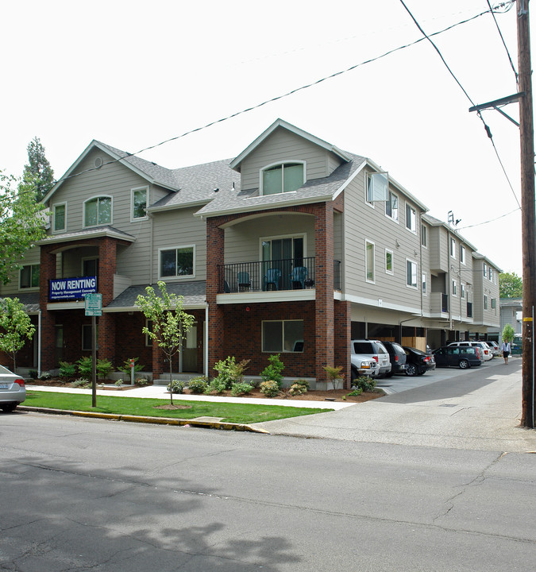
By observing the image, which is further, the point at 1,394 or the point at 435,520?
the point at 1,394

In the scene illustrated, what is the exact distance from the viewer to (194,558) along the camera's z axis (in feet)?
15.5

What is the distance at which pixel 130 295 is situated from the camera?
24.0 meters

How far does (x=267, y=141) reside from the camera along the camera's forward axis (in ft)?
72.2

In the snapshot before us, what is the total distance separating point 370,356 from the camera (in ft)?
69.0

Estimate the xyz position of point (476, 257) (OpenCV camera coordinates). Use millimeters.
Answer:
(17770, -2399, 46656)

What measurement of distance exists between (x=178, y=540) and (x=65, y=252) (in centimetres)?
2462

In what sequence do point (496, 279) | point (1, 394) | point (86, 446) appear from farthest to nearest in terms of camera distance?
point (496, 279) → point (1, 394) → point (86, 446)

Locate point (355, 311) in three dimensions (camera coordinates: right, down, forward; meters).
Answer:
(3.84, 1.13, 24.08)

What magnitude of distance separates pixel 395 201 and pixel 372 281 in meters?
5.95

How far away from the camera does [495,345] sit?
51281 millimetres

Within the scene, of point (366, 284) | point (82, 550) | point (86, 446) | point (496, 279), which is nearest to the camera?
point (82, 550)

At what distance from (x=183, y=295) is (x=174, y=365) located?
128 inches

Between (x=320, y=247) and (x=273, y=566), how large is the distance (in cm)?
1513

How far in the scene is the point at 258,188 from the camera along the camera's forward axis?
22.1 m

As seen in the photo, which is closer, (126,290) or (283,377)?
(283,377)

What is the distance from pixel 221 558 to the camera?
15.4 ft

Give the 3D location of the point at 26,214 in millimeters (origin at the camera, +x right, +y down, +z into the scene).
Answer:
(-11385, -3389, 25859)

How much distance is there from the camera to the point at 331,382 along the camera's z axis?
19.0 metres

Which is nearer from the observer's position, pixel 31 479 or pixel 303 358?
pixel 31 479

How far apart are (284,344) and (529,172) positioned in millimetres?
11718

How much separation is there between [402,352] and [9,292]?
20905 millimetres

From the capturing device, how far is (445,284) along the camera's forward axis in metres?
36.7
